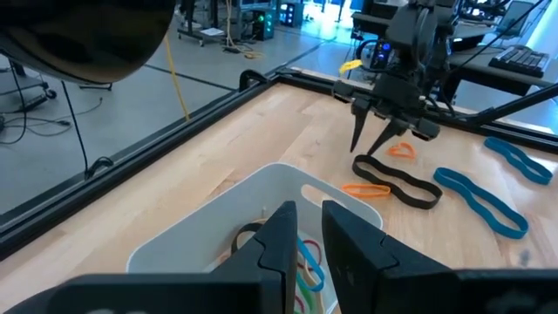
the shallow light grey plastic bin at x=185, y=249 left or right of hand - left
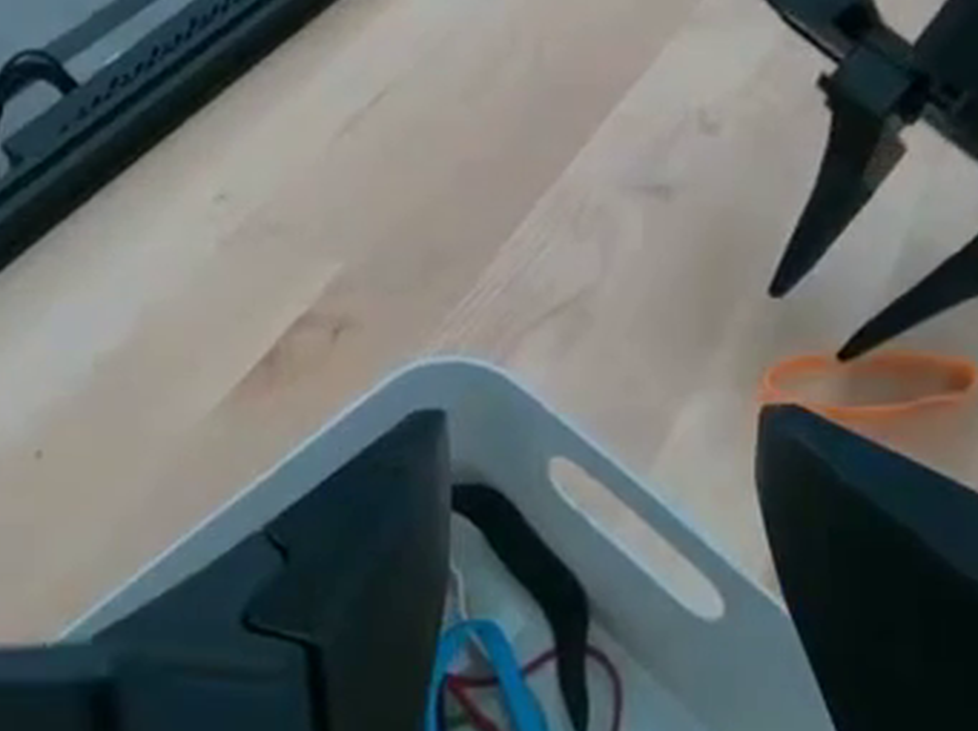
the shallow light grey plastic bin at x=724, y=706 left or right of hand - right
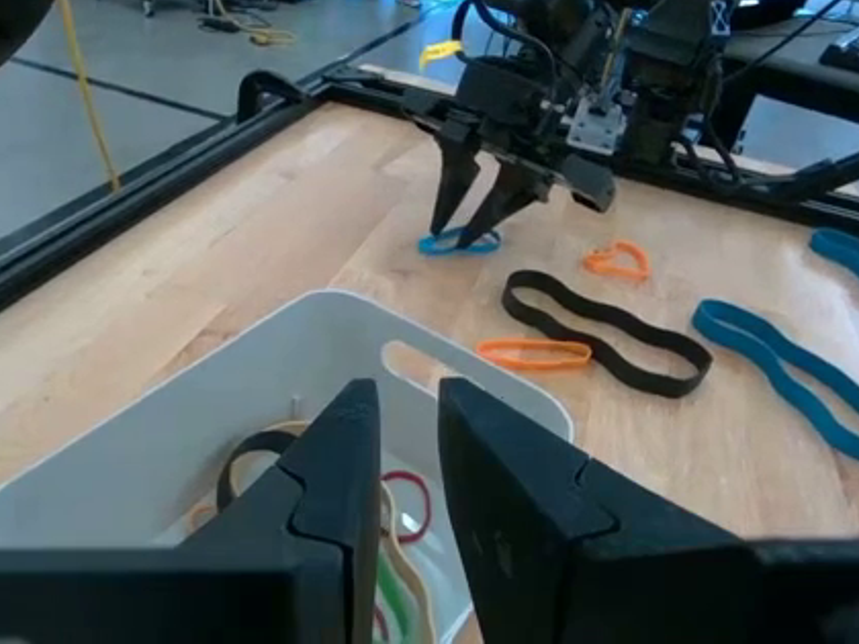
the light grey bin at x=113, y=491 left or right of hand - left
